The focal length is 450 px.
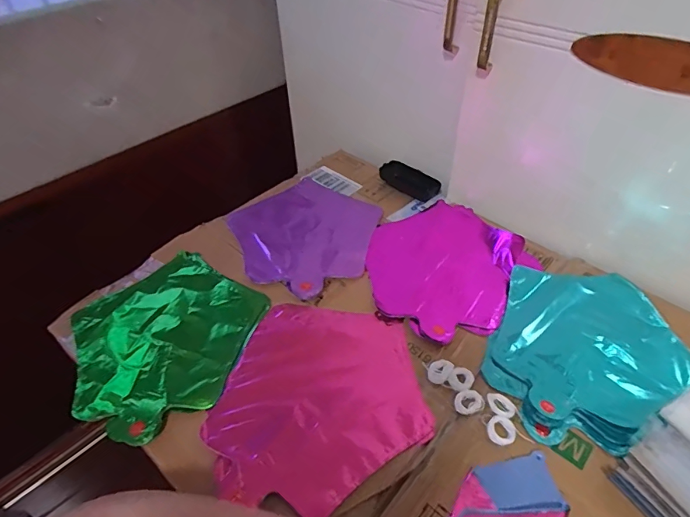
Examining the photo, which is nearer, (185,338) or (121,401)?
(121,401)

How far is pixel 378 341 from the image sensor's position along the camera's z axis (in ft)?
1.810

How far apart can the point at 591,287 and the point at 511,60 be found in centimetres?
33.0

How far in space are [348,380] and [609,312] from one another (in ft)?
1.142

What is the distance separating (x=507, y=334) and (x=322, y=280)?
25.0 cm

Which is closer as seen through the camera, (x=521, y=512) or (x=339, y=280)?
(x=521, y=512)

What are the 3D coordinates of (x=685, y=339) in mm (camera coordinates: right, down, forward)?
(426, 101, 557)

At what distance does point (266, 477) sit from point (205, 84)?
107.3 cm

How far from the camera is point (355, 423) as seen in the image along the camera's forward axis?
480 mm

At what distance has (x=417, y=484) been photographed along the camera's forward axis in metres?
0.444

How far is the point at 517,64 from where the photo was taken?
598mm

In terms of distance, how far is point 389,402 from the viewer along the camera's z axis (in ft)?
1.621

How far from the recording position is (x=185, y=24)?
1065 mm

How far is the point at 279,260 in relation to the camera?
66.6 cm

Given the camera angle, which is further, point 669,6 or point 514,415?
point 669,6

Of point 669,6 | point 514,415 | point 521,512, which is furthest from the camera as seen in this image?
point 669,6

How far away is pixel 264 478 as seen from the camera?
44.4 cm

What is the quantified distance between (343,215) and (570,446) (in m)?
0.451

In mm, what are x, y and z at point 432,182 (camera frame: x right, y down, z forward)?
(152, -131, 781)

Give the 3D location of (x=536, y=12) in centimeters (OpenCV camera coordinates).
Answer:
(24.6, -31.5, 57.4)

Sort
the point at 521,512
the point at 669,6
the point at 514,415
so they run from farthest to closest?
the point at 669,6, the point at 514,415, the point at 521,512

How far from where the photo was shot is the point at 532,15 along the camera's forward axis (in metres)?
0.576

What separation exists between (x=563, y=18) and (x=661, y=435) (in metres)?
0.502
